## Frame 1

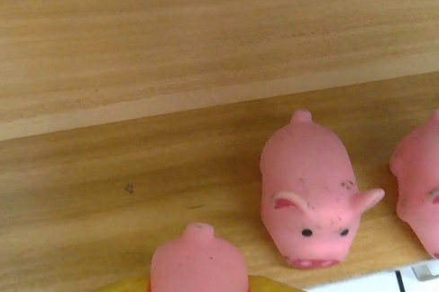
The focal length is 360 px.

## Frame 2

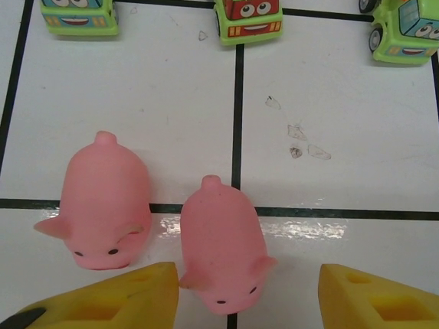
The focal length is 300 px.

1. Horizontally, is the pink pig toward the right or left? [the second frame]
left
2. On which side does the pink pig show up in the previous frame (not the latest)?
right
